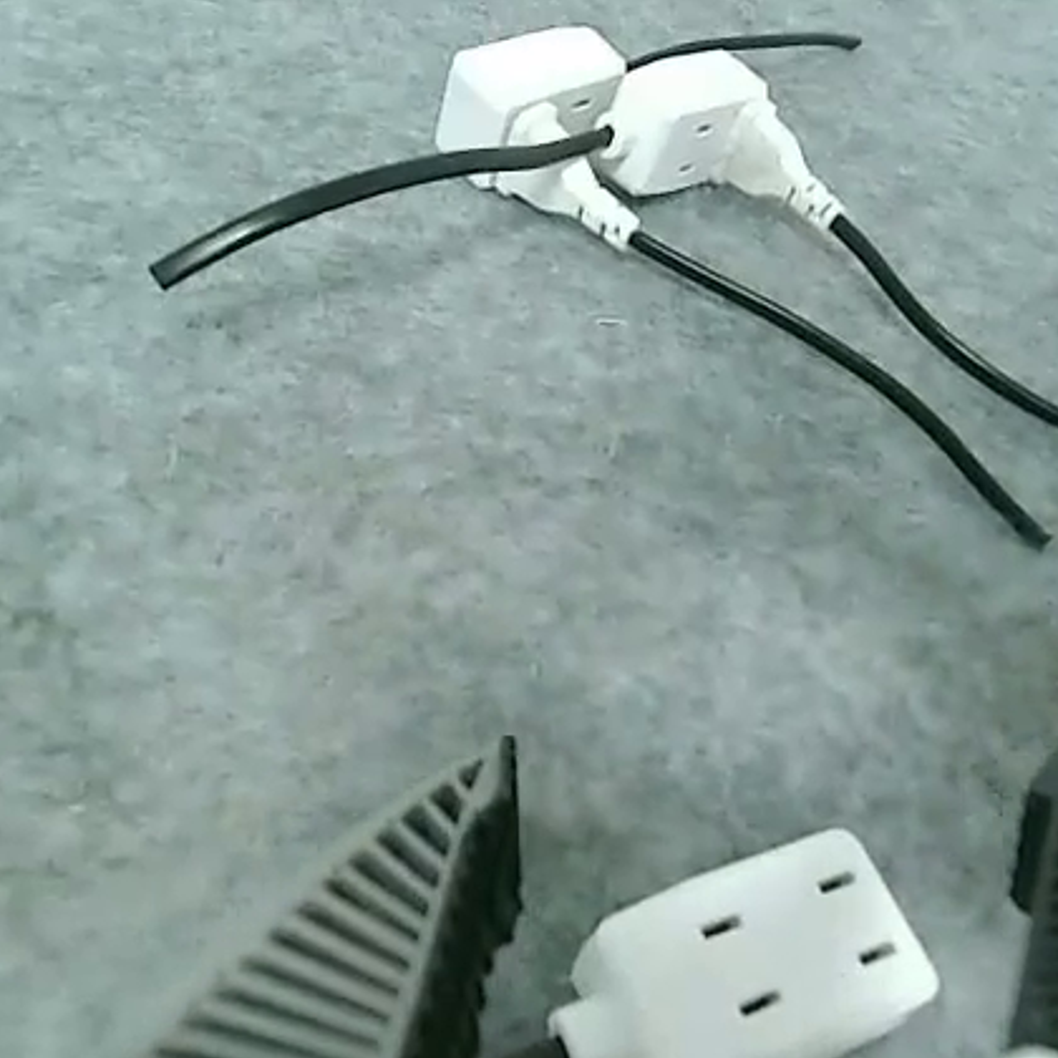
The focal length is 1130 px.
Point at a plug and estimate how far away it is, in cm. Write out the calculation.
Pixel: (767, 966)
Edges: (569, 1057), (897, 909)
Size in pixels = sqrt((897 - 569)**2 + (1057 - 909)**2) = 360 px
True size ~ 5.6 cm
Depth = focal length * true size / size in pixels = 1130 * 5.6 / 360 = 17.6 cm
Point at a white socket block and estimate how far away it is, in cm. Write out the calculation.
Pixel: (570, 69)
Edges: (445, 99), (622, 72)
Size in pixels = sqrt((622 - 445)**2 + (99 - 72)**2) = 179 px
True size ~ 4.9 cm
Depth = focal length * true size / size in pixels = 1130 * 4.9 / 179 = 30.9 cm
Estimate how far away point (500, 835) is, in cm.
11.4
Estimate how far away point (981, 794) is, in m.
0.222
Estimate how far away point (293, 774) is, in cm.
18.8
